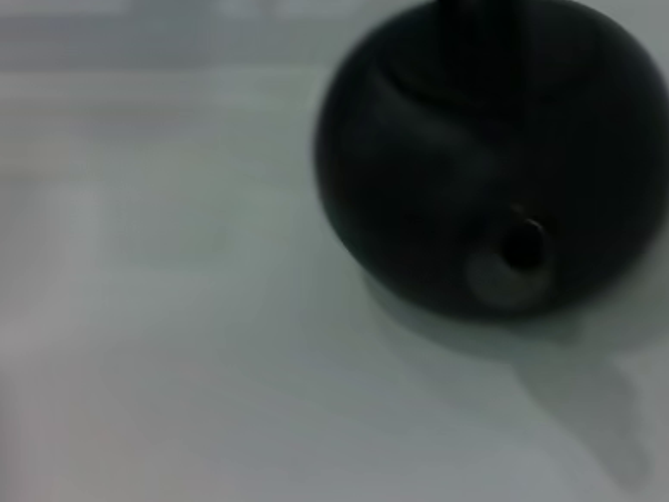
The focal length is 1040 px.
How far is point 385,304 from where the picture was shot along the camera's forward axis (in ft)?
1.287

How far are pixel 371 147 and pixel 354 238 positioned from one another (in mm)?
34

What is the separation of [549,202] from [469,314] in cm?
5.9

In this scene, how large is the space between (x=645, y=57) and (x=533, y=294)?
0.097 metres

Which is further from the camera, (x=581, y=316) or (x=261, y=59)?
(x=261, y=59)

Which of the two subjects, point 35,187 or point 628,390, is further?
point 35,187

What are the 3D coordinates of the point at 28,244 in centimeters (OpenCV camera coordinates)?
(-12.7, -0.3, 44.8)

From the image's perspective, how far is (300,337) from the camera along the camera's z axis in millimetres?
386

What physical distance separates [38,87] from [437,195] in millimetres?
288

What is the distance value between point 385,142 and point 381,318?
79 millimetres

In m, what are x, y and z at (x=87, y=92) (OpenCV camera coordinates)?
(-0.123, -0.079, 0.533)

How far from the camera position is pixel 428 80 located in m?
0.329

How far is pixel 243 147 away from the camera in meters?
0.479

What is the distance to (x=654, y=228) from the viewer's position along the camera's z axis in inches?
13.50

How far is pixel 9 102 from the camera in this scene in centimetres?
53.2

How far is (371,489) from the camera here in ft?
1.092

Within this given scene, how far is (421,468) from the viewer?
336mm

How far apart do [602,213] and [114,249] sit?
0.208 meters

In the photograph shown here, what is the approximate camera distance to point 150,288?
1.366 ft

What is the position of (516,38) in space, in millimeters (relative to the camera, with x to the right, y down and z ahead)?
(53, -62, 301)
